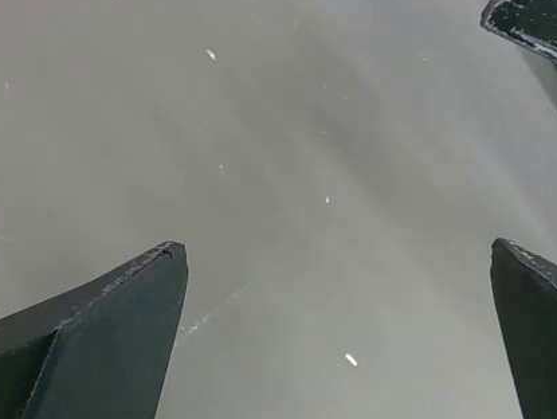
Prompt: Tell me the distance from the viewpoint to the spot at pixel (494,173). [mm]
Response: Somewhere near 393 mm.

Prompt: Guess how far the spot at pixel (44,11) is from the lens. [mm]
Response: Around 263 mm.

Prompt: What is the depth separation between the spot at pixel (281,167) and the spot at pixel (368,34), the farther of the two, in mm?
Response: The gap is 77 mm.

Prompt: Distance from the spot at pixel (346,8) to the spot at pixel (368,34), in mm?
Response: My estimate is 24 mm.

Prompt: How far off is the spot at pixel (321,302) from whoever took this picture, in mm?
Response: It's 281 mm away.

